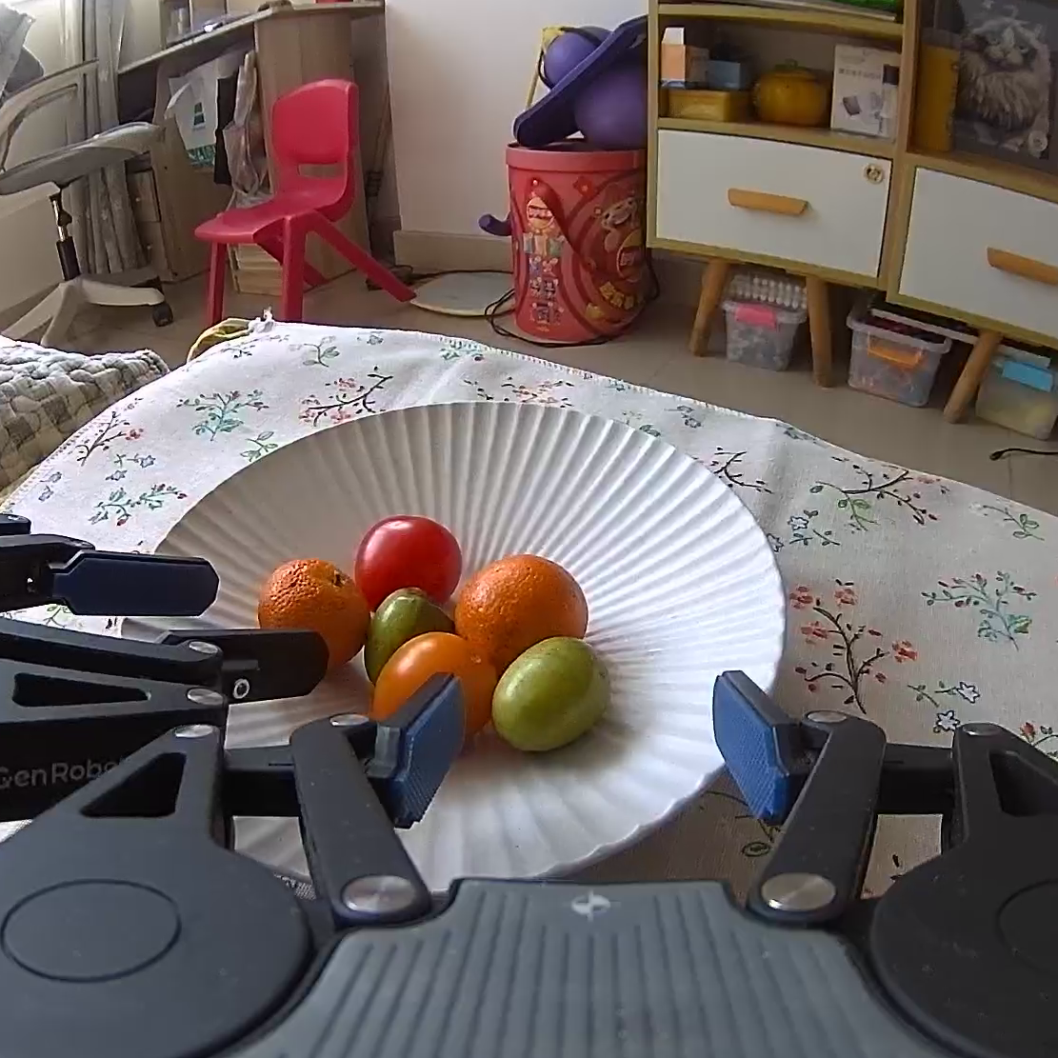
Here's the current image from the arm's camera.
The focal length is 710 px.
Question: Which way do you tap the green fruit at <553, 692>, left or right in this view, to close the gap between it and the small orange at <305, 594>?
Answer: Left

Question: In the camera's image, would moving the green fruit at <553, 692> straight to the left head it toward the small orange at <305, 594>?
Answer: Yes

